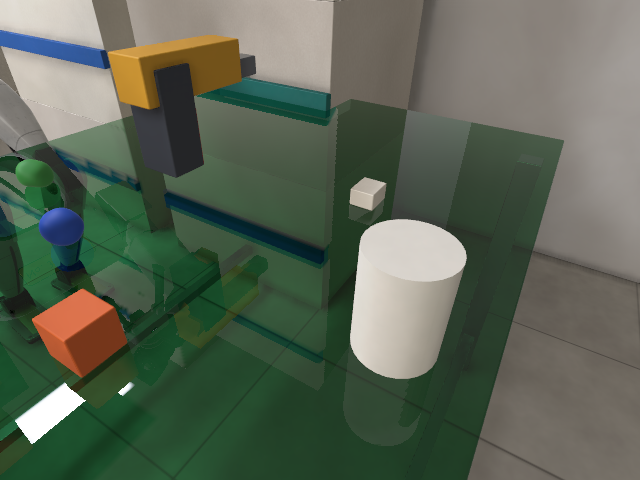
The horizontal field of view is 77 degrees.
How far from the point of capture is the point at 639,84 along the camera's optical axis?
133.3cm

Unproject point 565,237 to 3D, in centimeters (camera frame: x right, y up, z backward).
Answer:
(102.5, 1.0, -169.1)

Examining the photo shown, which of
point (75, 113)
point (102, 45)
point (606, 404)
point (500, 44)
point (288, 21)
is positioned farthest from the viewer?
point (75, 113)

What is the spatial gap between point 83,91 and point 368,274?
1.669 metres

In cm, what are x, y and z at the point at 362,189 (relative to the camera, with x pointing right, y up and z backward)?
(6.6, 7.8, -62.8)

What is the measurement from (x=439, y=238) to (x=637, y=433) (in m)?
1.189

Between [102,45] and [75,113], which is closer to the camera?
[102,45]

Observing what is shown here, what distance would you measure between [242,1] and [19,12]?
1102mm

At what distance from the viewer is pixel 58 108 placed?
1718mm

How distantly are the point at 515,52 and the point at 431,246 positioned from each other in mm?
1449

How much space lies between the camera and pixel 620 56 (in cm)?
132.4

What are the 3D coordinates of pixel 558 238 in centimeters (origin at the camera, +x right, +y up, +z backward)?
(100.6, 0.6, -170.8)

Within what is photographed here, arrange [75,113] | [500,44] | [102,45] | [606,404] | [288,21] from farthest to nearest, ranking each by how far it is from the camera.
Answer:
[75,113] → [500,44] → [102,45] → [606,404] → [288,21]

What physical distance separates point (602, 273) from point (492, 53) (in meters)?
0.999

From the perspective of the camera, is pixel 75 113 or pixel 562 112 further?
pixel 75 113

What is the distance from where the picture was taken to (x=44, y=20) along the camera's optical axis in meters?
1.478

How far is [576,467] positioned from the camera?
102.6 centimetres

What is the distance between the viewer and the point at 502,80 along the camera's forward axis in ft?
5.031

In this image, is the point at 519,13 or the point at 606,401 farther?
the point at 519,13

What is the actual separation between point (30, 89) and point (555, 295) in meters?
2.341

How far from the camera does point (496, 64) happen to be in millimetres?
1518

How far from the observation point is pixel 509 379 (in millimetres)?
1237

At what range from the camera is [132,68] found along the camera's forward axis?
17.20 inches
